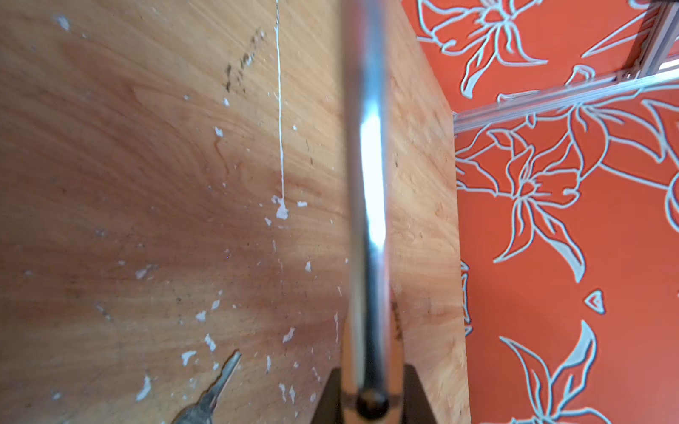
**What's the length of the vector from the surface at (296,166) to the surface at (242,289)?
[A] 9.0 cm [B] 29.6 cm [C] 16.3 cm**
A

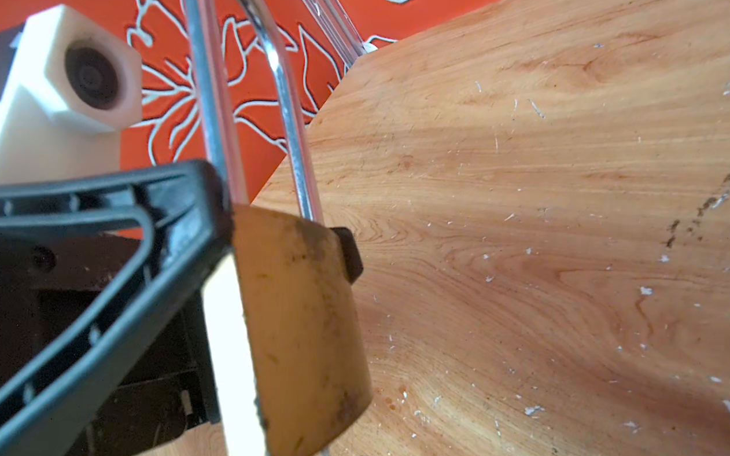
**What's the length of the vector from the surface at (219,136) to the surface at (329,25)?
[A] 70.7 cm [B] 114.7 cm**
A

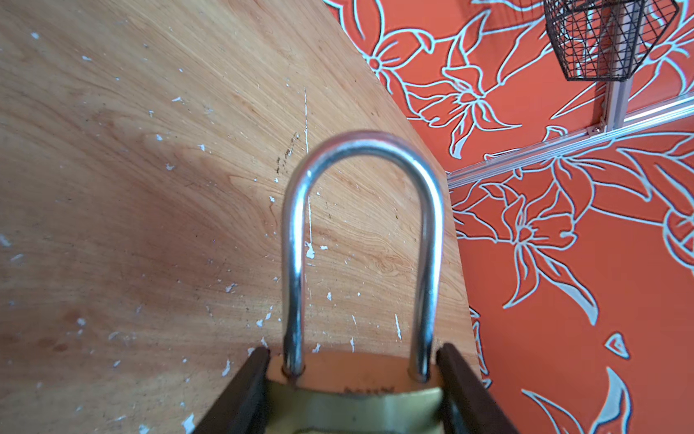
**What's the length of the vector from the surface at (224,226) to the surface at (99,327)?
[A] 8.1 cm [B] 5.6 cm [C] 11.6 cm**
A

